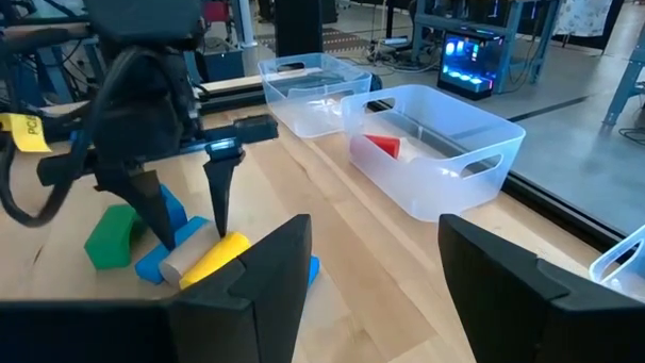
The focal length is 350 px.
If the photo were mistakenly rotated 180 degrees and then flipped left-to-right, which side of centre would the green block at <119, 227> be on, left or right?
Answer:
Left
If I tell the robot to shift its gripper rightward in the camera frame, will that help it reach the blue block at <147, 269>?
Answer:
No
